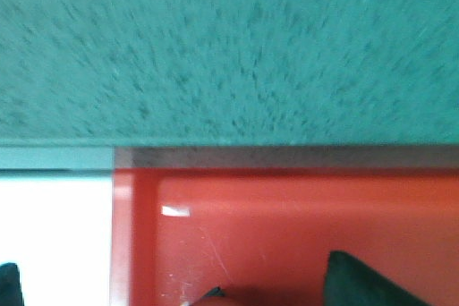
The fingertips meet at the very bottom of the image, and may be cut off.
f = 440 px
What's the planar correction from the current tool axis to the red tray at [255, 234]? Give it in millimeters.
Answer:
Right by 50 millimeters / down by 63 millimeters.
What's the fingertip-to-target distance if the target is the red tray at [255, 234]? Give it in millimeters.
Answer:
Roughly 168 millimeters.
